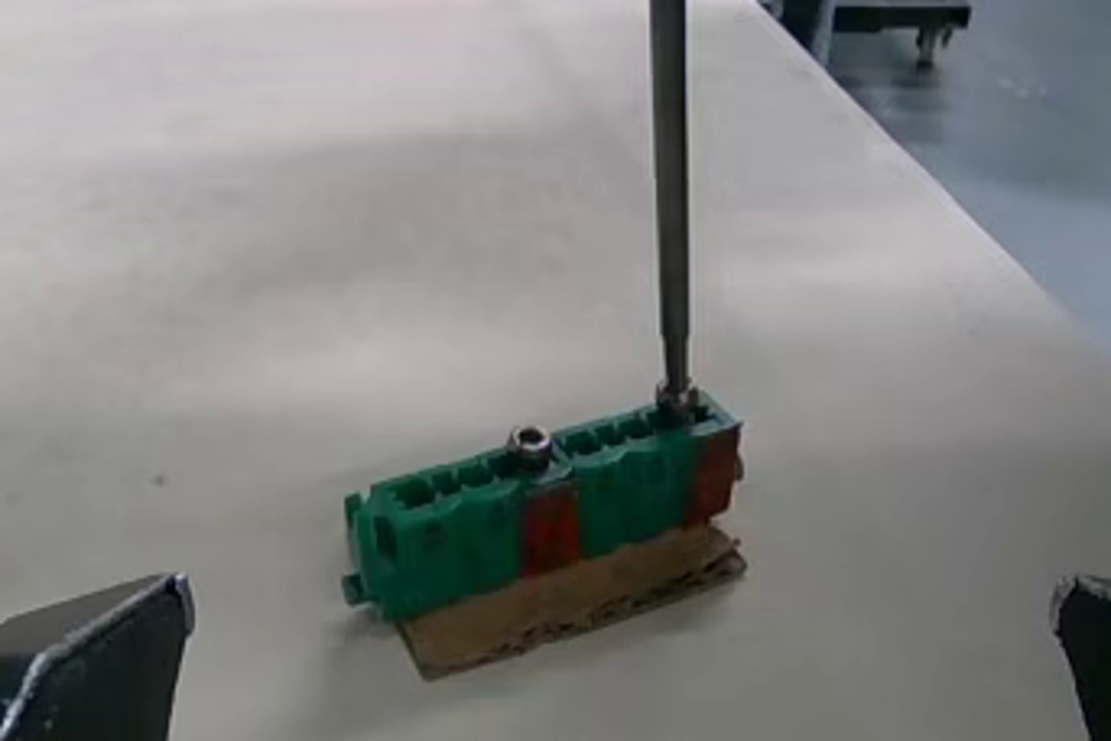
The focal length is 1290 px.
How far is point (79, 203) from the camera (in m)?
0.22
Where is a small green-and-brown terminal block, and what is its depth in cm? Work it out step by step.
Location: (443, 534)
Edge pixels: (351, 560), (738, 437)
Span in pixels = sqrt((738 - 351)^2 + (560 - 437)^2) = 406 px
Real span: about 4.8 cm
Distance = focal length * real span / span in pixels = 1290 * 4.8 / 406 = 15.3 cm
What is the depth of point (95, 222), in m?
0.21
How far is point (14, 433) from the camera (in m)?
0.17
